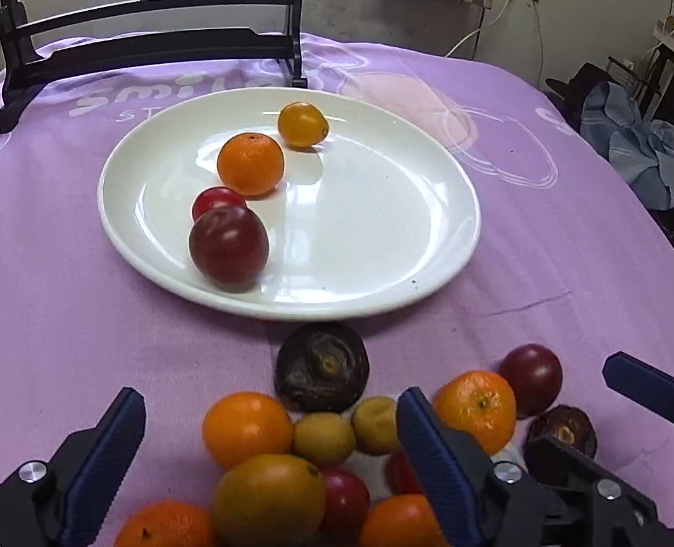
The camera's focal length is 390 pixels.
So how far away from us is the surface at (147, 477) in this picture?
Along the camera's viewing axis, the surface at (147, 477) is 0.136 metres out.
depth from camera for the dark plum at (228, 245)
The camera sees the dark plum at (228, 245) at a depth of 0.180 metres.
Tell me the distance from the camera to the surface at (403, 208).
The depth of the surface at (403, 208) is 0.277 metres.
depth check: the small kumquat at (302, 124) vs the yellow-green fruit at (269, 504), which is farther
Of the small kumquat at (302, 124) and the yellow-green fruit at (269, 504), the one farther from the camera is the small kumquat.
Distance of the mandarin at (250, 164) from the lens?
In camera coordinates, the mandarin at (250, 164) has a depth of 0.237 metres.
For this image, determine the depth of the white plate at (402, 257).
From where the picture was taken, the white plate at (402, 257) is about 0.244 metres away.
